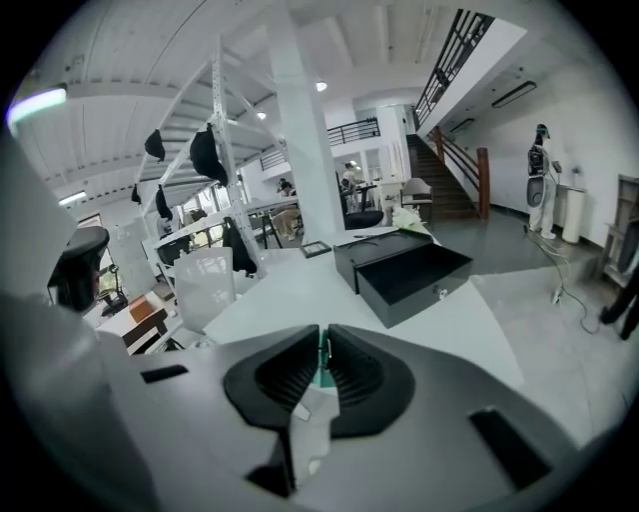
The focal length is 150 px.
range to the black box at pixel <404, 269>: 34.6 cm
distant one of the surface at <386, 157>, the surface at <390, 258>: The surface at <386, 157>
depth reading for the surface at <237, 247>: 55.5 cm
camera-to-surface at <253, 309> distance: 34.3 cm
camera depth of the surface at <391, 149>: 254.5 cm
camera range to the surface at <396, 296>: 29.1 cm
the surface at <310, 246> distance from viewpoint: 69.6 cm
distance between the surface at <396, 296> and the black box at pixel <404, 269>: 8.8 cm
